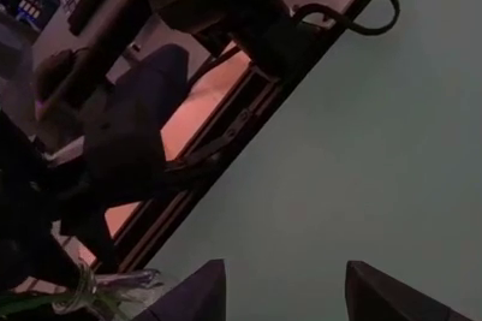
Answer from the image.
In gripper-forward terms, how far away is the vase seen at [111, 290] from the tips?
About 7.0 inches along the axis.
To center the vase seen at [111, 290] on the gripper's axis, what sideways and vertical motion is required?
Shift 4.9 inches left and 4.6 inches down.
